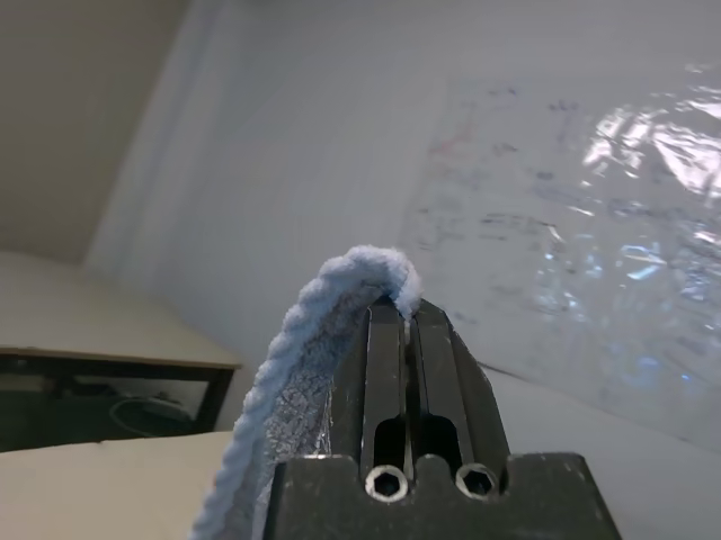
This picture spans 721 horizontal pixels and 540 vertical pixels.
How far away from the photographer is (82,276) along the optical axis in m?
2.008

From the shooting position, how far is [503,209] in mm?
1394

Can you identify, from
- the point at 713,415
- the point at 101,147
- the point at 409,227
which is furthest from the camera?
the point at 101,147

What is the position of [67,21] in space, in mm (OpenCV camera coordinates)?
(-1307, -1156, 1983)

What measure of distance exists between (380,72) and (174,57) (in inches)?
47.82

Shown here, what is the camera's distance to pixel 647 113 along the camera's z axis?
1.231 metres

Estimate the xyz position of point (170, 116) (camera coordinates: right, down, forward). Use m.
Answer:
(-0.982, -0.849, 2.348)

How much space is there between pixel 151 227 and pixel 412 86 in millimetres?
1529

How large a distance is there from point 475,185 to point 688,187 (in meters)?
0.575

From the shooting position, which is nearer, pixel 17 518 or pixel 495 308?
pixel 17 518

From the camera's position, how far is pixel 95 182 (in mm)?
2197

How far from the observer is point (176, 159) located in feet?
7.718

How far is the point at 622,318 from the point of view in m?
1.156

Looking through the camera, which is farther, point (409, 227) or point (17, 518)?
point (409, 227)

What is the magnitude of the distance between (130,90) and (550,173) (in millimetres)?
2058

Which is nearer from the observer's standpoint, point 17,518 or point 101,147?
point 17,518

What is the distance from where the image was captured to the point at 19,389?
71.57 inches

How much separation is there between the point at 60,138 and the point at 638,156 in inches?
92.58

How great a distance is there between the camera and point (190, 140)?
2.359 m

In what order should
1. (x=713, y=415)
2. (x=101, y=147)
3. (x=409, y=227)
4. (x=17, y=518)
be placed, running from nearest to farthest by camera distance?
(x=17, y=518) < (x=713, y=415) < (x=409, y=227) < (x=101, y=147)

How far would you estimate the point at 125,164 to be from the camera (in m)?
2.286

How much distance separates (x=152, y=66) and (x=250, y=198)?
38.11 inches

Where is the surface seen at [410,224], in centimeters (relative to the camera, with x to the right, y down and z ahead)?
(20.1, -17.5, 156.0)
